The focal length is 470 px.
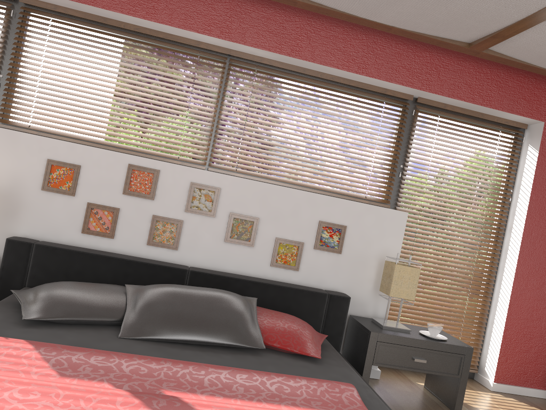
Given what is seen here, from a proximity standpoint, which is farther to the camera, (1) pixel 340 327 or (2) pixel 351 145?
(2) pixel 351 145

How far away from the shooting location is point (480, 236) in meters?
3.76

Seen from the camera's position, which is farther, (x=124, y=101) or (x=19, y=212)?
(x=124, y=101)

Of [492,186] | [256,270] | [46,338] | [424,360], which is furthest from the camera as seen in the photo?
[492,186]

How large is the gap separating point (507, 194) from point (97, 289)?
3183mm

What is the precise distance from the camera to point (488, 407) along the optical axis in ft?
10.6

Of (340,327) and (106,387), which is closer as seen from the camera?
(106,387)

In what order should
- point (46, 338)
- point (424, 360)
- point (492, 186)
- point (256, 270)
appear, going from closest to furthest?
point (46, 338), point (424, 360), point (256, 270), point (492, 186)

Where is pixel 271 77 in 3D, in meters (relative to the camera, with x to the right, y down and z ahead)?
(-0.01, -0.95, 3.52)

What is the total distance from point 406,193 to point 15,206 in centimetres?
273

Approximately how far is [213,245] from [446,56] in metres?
2.19

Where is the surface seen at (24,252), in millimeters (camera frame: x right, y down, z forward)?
(-1463, 277, 2781)

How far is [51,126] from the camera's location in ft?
10.6

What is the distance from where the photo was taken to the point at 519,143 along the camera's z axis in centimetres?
384

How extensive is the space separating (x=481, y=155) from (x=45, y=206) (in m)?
3.20

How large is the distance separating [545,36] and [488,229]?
160cm

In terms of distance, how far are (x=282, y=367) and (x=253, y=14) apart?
231 cm

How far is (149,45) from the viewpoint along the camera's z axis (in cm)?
331

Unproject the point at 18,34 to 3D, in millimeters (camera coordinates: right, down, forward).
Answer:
(-1702, -1141, 3168)

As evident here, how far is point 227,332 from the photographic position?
7.70ft

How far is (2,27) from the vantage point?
126 inches

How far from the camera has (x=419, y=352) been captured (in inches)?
116

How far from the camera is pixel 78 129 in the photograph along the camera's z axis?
331 cm
